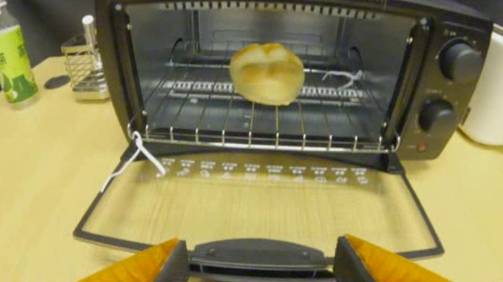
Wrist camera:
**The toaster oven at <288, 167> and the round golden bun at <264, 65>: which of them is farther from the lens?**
The toaster oven is more distant.

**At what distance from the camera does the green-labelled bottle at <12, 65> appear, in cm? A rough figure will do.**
The green-labelled bottle at <12, 65> sits about 35 cm away.

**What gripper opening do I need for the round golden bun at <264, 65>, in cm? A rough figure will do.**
I'd say 6 cm.

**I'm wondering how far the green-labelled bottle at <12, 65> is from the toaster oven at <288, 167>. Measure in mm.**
445 mm or so.

